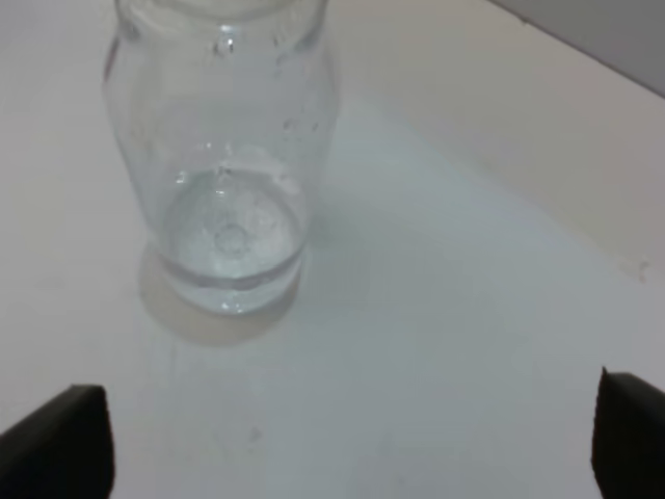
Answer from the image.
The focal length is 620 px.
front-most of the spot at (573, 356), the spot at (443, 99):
the spot at (573, 356)
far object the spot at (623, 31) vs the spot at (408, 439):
the spot at (623, 31)
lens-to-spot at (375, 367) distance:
25.2 centimetres
